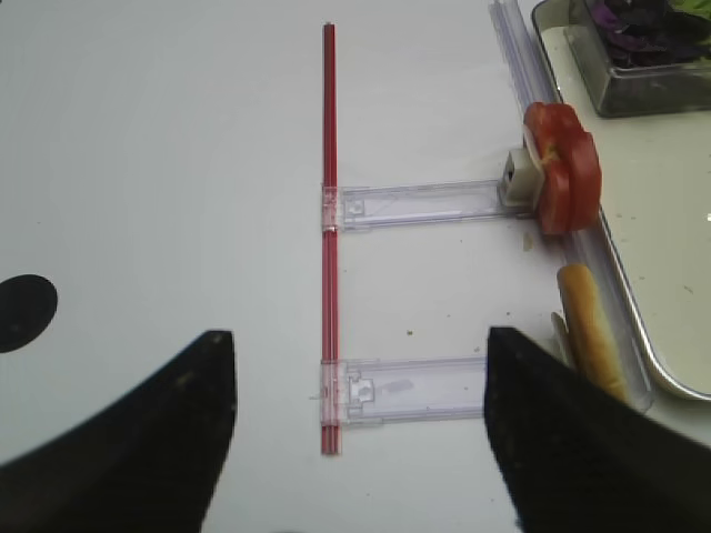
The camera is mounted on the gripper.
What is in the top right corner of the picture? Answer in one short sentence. It is a clear container with dark purple and green leafy-looking contents.
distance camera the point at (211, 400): 0.103 m
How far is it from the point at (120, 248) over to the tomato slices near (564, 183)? 0.313 m
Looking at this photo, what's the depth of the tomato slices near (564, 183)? 0.333 m
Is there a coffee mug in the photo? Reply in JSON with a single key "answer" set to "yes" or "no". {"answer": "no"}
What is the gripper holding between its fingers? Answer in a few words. Nothing, it is empty.
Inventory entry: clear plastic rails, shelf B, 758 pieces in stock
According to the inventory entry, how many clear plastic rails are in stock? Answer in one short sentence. There are 758 pieces in stock.
